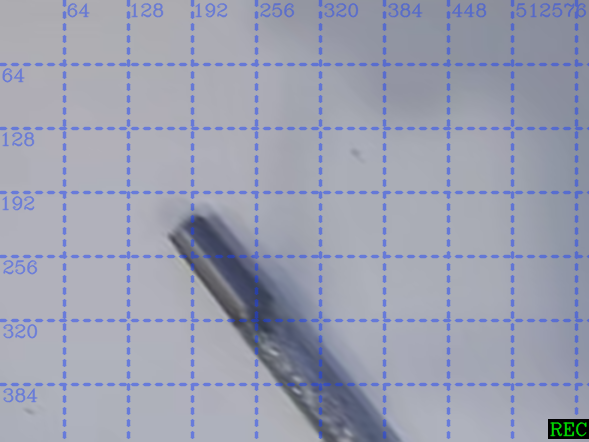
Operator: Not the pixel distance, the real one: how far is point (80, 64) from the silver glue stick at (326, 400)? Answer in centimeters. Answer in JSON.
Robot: {"result_cm": 12.0}
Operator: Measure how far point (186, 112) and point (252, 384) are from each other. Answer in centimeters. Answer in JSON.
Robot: {"result_cm": 8.2}
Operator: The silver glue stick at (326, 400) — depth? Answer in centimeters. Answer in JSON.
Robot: {"result_cm": 31.9}
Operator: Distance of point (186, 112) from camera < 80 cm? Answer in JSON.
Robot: {"result": true}
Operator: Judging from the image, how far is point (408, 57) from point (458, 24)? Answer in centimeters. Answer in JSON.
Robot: {"result_cm": 1.7}
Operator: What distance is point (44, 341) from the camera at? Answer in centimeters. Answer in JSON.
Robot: {"result_cm": 34.2}
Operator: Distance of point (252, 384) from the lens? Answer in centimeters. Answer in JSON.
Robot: {"result_cm": 33.3}
